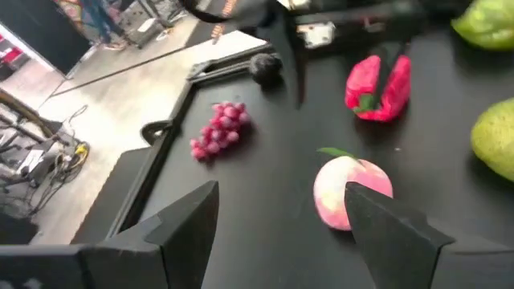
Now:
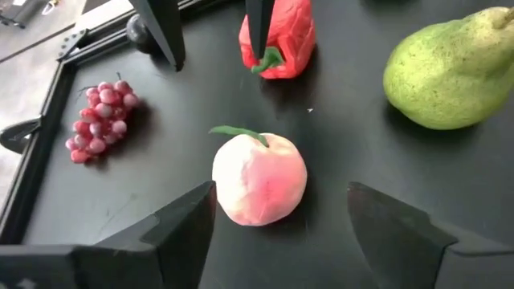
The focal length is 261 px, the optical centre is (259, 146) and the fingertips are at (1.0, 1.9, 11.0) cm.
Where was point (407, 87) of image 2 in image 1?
[493, 143]
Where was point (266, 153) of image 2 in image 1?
[366, 172]
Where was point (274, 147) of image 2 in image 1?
[370, 170]
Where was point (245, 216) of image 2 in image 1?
[339, 217]
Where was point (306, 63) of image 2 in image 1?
[398, 112]
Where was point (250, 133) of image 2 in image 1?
[352, 156]
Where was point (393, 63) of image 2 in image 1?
[482, 121]
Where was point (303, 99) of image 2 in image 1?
[392, 140]
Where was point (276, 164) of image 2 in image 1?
[372, 183]
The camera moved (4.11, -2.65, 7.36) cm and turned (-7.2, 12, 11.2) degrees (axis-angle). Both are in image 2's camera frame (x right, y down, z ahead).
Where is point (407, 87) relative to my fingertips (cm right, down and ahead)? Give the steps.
Same point in image 1: (493, 143)
Lens distortion: small
Corrected for the turn = (493, 143) rotated by (7.2, -12, -11.2) degrees = (405, 78)
Disparity in y = 78 - 87 = -9 px, too small to triangulate
Estimated depth ≈ 18.9 cm
Right of the camera ≈ 10.9 cm
Down from the camera ≈ -4.3 cm
From the fingertips = (right, down, depth) - fingertips = (10.9, -4.3, 18.9) - (1.0, 1.9, 11.0) = (9.9, -6.2, 7.9) cm
Is that point where the fingertips would close? no
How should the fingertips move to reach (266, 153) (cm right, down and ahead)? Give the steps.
Same point in image 1: (366, 172)
Lens distortion: small
Corrected for the turn = (366, 172) rotated by (7.2, -12, -11.2) degrees = (306, 124)
Disparity in x = 306 - 266 = 40 px
Pixels from centre = 306 - 259 = 47 px
Depth = (focal length · move right - pixels from centre · move ahead) / disparity = (261 · 4.11 - 47 · 7.36) / 40 = (1072.71 - 345.92) / 40 = 726.79 / 40 = 18.2 cm
Right of the camera = (x - centre x) · depth / focal length = (266 - 259) · 18.2 / 261 = 0.5 cm
Down from the camera = (y - centre y) · depth / focal length = (153 - 146) · 18.2 / 261 = 0.5 cm
From the fingertips = (right, down, depth) - fingertips = (0.5, 0.5, 18.2) - (1.0, 1.9, 11.0) = (-0.5, -1.4, 7.2) cm
Is that point where the fingertips would close? no
